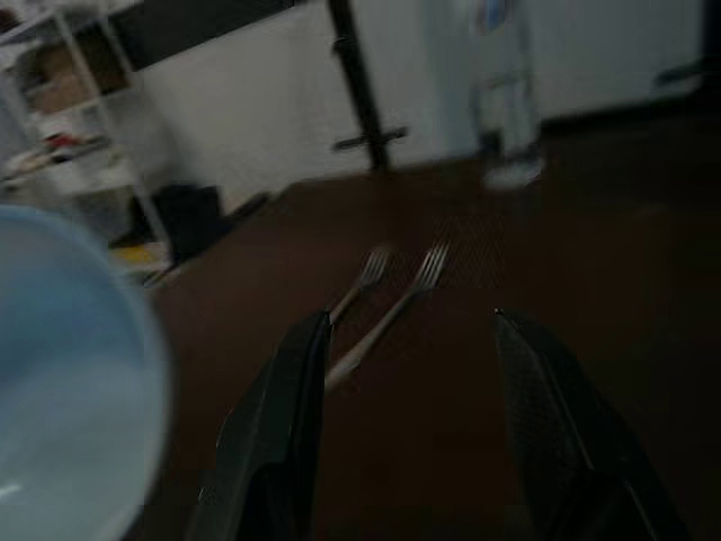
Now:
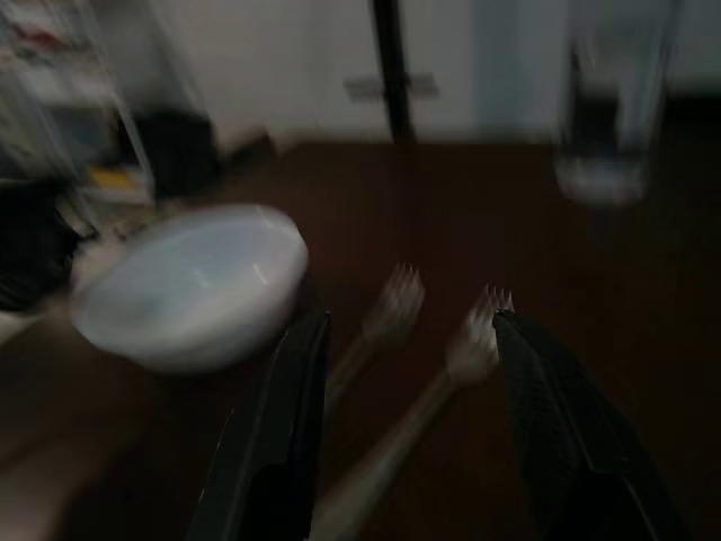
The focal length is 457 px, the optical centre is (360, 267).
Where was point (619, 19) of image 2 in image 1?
[486, 71]
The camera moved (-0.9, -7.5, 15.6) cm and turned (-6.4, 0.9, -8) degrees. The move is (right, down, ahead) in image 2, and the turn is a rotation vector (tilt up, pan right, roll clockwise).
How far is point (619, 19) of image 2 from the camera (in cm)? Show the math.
Match in image 1: (486, 71)
Lens distortion: small
Corrected for the turn = (486, 71) rotated by (6.4, -0.9, 8) degrees = (516, 29)
Disparity in x = 516 - 619 = -103 px
Pixels from centre = 516 - 360 = 156 px
Depth = (focal length * move right - pixels from centre * move ahead) / disparity = (457 * (-0.9) - 156 * 15.6) / (-103) = (-411.3 - 2433.6) / (-103) = -2844.9 / (-103) = 27.6 cm
